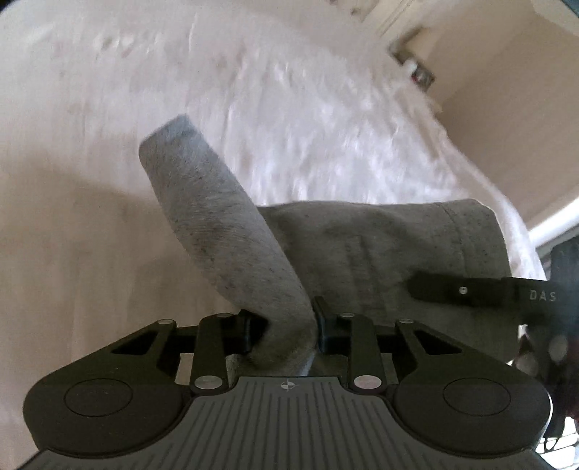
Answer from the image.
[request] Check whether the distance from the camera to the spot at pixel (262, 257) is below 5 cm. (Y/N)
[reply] N.
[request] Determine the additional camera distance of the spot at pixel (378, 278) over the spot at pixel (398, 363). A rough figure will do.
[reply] 7 cm.
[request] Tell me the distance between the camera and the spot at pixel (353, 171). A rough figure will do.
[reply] 37 cm.
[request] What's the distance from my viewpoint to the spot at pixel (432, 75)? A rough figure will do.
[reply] 138 cm.
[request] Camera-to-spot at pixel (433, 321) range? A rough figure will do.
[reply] 15 cm.
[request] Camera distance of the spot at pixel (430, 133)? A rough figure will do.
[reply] 72 cm.
